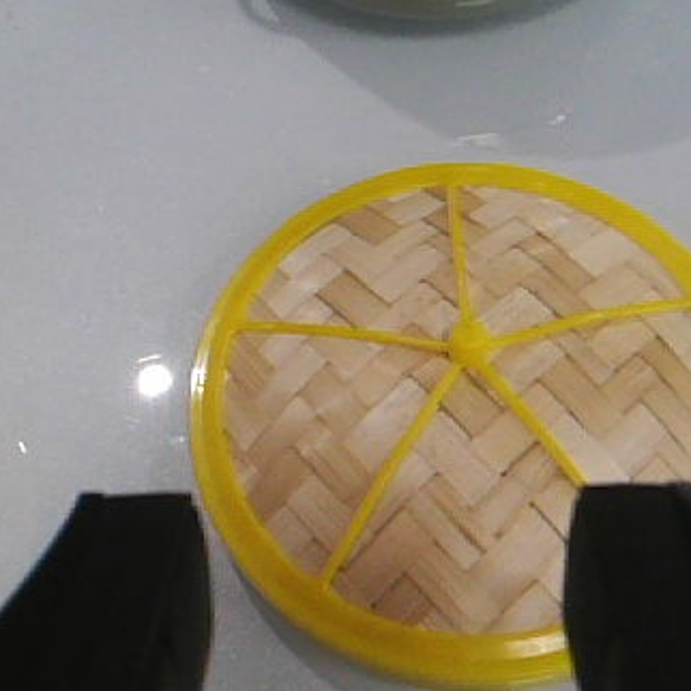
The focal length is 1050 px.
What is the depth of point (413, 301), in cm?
41.6
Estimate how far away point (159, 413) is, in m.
0.434
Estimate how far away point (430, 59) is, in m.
0.538
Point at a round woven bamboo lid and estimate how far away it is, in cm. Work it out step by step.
Location: (460, 346)
Endpoints: (266, 593), (664, 233)
Span in the image = sqrt((664 - 266)^2 + (593 - 233)^2) = 537 px
Actual span: about 21.7 cm
Depth = focal length * actual span / span in the image = 1050 * 21.7 / 537 = 42.4 cm
